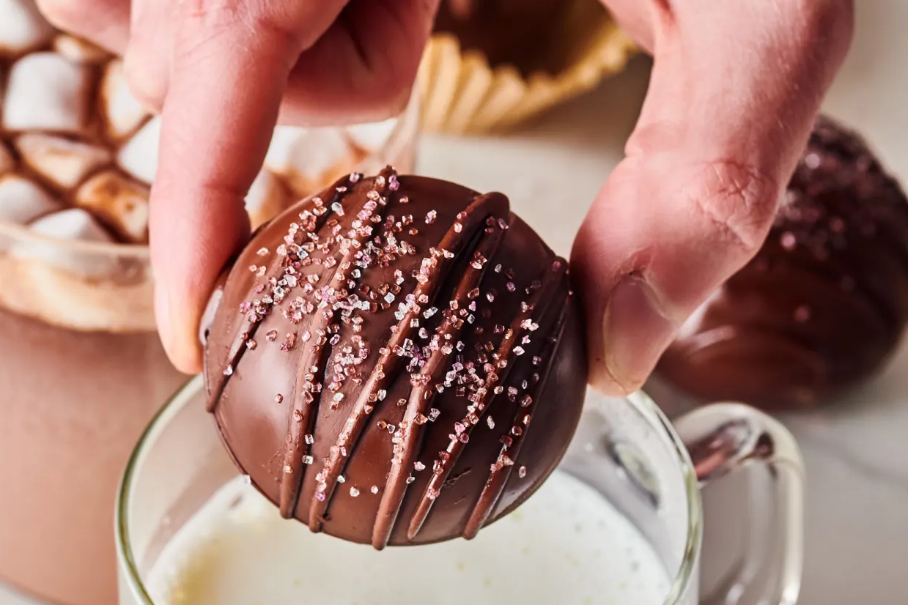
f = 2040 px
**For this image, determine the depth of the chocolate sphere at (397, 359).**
About 29.1 centimetres.

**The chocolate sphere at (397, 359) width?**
About 5.5 centimetres.

